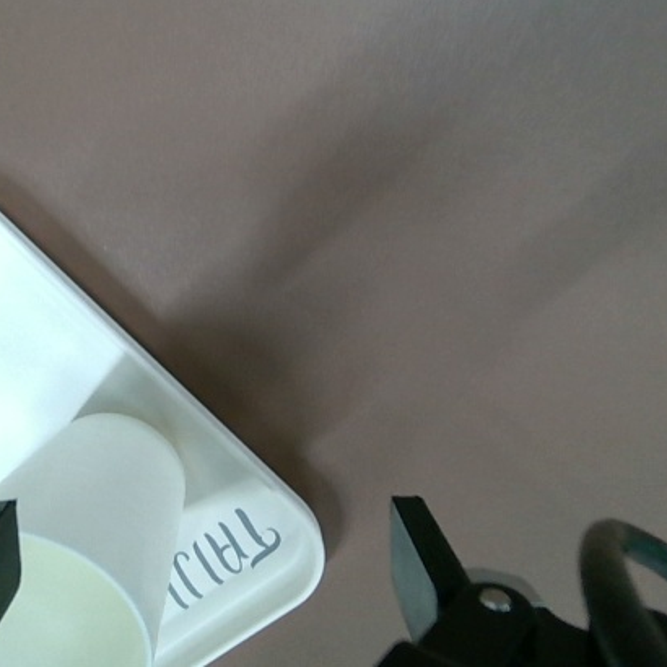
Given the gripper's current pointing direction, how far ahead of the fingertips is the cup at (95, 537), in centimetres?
about 0.7 cm
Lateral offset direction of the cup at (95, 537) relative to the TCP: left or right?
left
